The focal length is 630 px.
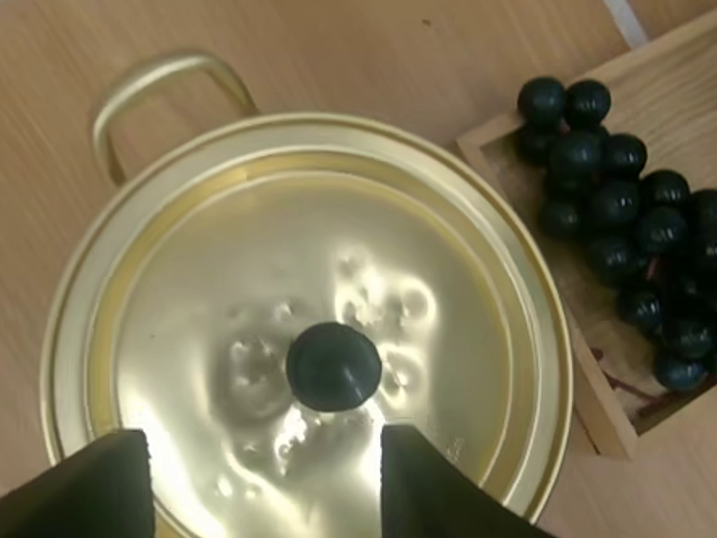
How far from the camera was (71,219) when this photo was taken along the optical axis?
0.859 ft

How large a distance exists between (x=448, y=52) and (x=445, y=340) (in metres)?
0.16

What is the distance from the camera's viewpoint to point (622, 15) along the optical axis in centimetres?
33.5

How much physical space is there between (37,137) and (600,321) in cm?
26.5

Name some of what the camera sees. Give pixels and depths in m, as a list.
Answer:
- black knob [332,366]: 0.174 m

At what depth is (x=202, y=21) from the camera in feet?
0.94

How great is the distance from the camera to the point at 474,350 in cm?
21.6

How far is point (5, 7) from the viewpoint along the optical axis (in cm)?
26.9

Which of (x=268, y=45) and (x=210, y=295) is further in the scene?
(x=268, y=45)

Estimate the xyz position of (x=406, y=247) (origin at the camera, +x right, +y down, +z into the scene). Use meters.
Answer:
(0.016, -0.007, 0.216)

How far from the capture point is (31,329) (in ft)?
0.82

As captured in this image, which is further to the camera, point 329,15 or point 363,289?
point 329,15

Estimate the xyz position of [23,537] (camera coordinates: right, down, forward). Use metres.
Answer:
(-0.041, 0.033, 0.074)

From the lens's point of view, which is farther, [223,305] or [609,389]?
[609,389]

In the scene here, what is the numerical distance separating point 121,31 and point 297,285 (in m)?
0.16

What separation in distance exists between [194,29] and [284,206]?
12.6cm

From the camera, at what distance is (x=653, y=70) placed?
0.32 metres

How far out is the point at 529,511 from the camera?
8.21 inches
